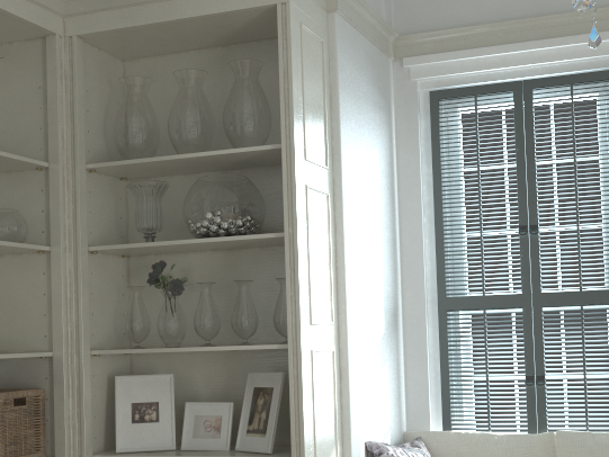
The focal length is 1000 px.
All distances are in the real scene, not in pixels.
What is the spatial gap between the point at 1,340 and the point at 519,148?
7.77ft

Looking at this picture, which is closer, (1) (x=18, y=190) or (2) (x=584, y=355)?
(1) (x=18, y=190)

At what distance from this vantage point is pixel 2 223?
3.78 metres

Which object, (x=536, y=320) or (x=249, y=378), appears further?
(x=536, y=320)

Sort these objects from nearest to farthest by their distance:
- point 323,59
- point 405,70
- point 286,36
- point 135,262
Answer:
point 286,36, point 323,59, point 135,262, point 405,70

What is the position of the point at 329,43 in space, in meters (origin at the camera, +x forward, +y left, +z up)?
(4.04, -0.10, 0.74)

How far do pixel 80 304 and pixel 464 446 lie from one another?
5.84ft

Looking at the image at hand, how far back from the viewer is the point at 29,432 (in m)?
3.76

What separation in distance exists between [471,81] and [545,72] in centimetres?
34

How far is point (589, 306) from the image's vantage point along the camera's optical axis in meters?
4.41

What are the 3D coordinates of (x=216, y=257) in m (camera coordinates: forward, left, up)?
(4.12, 0.36, -0.12)

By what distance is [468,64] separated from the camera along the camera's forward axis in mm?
4632

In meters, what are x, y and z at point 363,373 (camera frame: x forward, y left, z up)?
(4.04, -0.24, -0.59)

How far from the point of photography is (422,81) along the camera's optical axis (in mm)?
4727

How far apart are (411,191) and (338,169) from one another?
804mm

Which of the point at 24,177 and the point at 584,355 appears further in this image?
the point at 584,355

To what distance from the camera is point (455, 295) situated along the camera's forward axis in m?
4.61

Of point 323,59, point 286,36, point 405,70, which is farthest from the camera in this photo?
point 405,70

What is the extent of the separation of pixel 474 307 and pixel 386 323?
1.40 ft

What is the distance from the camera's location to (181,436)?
411 cm

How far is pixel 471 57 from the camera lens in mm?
4610

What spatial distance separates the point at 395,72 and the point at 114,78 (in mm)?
1328

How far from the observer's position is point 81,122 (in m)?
3.99
